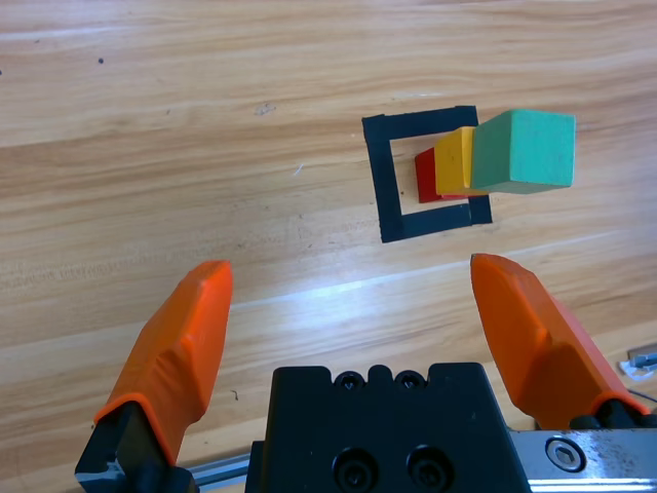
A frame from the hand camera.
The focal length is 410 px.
Give me the depth of the yellow cube. No need to be exact. Say it as you would aloud.
Two hundred seventy millimetres
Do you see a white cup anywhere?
No
Point to the green cube.
(524, 152)
How far away from the viewer does the red cube at pixel (426, 177) sit? No need to be exact. Say it as you would aloud.
Three hundred twenty-two millimetres
